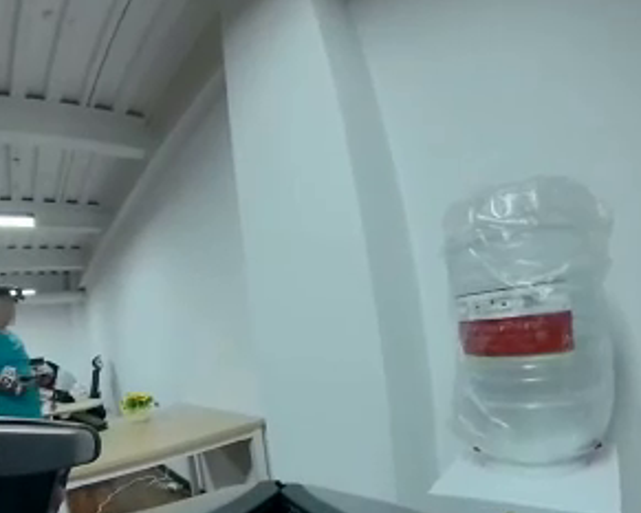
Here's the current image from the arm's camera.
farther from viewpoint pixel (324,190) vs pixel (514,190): Pixel (324,190).
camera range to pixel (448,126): 99.5 cm.
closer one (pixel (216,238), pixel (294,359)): Pixel (294,359).
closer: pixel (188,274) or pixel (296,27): Pixel (296,27).
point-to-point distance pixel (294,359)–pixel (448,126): 86.8 cm.
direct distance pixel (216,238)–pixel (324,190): 119.7 cm.
